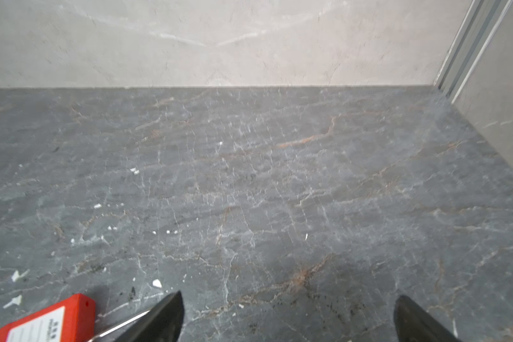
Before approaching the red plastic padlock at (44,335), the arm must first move 16.1 centimetres left and 6.4 centimetres down.
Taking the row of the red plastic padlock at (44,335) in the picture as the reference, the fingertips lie above it.
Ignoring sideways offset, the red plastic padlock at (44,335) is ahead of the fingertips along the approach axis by 2.5 centimetres.
